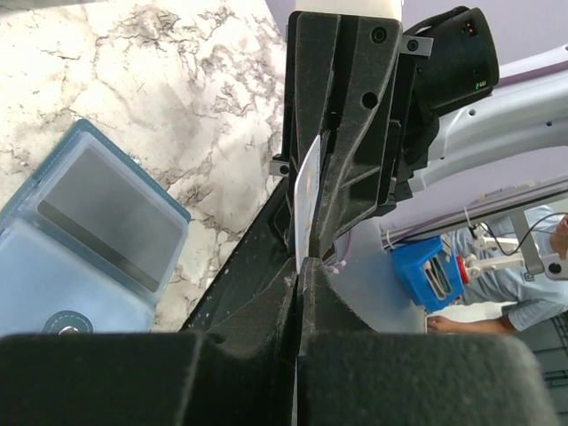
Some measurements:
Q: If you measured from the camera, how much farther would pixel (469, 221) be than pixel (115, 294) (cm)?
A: 50.7
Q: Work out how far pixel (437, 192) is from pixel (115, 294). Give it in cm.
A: 68.2
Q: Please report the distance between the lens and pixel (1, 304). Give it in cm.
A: 18.2
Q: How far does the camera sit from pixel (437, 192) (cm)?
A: 76.9
